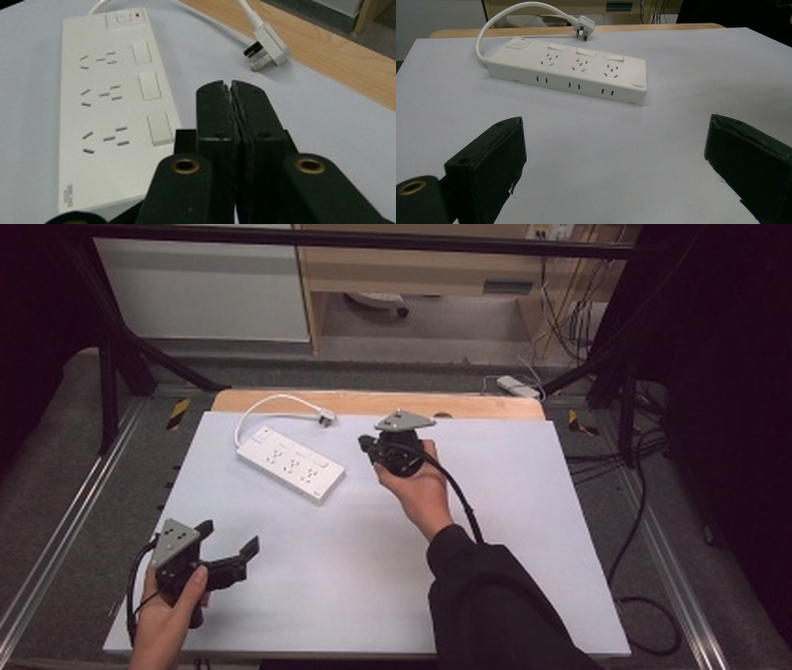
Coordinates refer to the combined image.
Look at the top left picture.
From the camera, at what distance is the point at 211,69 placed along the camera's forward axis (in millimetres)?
322

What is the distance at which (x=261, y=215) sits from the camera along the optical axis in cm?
7.8

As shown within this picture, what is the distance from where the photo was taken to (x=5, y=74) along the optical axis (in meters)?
0.32

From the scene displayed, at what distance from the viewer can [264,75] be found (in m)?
0.32

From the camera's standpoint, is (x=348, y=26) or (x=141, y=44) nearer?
(x=141, y=44)

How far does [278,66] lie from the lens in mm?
324

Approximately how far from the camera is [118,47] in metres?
0.31

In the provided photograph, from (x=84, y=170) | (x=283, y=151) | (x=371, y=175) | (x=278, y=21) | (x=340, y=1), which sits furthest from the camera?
(x=340, y=1)

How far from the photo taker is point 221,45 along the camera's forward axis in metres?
0.35

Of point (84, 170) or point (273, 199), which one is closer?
point (273, 199)

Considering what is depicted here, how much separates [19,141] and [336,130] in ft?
0.81

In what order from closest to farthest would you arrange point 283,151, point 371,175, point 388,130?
point 283,151
point 371,175
point 388,130

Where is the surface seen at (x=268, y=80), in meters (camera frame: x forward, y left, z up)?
(0.311, -0.064, 0.028)

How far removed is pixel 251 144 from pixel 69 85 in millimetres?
232

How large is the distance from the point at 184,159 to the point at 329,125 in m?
0.23

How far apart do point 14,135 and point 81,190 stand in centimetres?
10.0

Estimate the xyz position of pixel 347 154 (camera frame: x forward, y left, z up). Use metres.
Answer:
(0.257, -0.110, -0.031)

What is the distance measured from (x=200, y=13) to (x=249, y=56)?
97 mm

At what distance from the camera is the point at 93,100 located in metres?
0.26

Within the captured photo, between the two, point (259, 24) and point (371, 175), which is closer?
point (371, 175)

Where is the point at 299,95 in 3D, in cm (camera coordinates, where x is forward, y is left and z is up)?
(29.9, -8.7, 1.5)

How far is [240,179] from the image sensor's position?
7.9cm
